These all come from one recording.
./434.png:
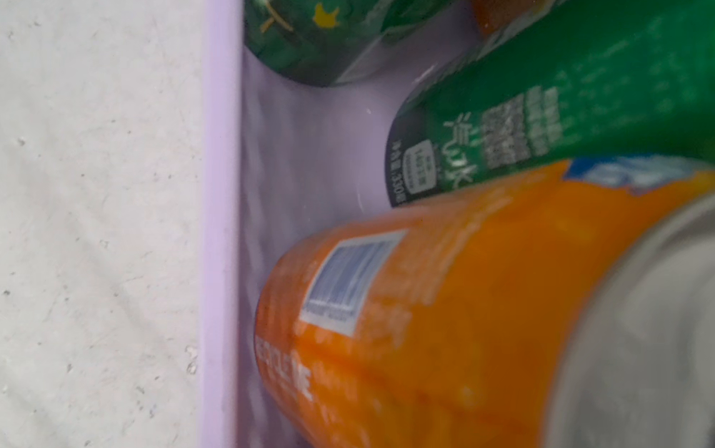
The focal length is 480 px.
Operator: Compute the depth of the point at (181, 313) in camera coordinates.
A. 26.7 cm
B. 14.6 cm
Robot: B.
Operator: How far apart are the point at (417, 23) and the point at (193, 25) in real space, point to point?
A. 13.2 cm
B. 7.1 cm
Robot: B.
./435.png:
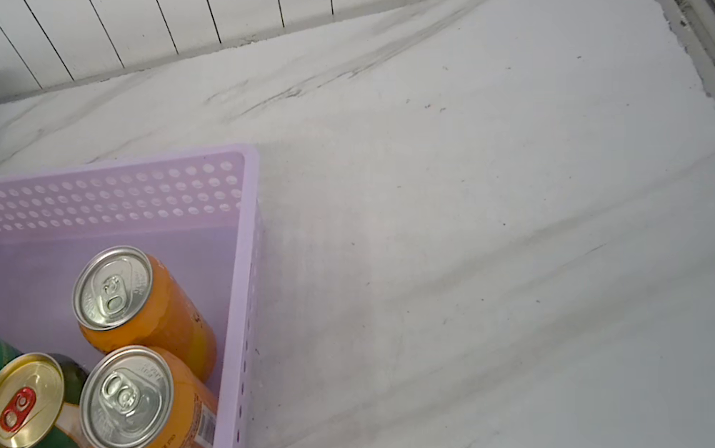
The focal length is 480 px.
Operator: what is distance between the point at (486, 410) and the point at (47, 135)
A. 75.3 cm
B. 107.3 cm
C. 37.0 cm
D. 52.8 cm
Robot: D.
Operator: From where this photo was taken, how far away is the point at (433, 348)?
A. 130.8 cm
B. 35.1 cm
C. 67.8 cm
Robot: B.
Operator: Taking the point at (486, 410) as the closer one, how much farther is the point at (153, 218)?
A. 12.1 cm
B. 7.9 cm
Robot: B.
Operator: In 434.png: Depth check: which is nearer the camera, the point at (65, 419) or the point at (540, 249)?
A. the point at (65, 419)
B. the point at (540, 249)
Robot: B.
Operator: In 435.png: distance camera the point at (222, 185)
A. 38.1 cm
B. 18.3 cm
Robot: A.
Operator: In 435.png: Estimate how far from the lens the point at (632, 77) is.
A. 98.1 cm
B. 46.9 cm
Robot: B.
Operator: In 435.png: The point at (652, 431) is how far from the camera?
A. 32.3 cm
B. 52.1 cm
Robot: A.
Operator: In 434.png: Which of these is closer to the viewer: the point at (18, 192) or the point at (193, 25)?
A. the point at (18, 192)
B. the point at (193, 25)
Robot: A.
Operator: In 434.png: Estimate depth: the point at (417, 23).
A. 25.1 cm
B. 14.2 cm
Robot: B.
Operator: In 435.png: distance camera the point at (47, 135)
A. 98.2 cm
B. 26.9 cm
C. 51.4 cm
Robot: C.
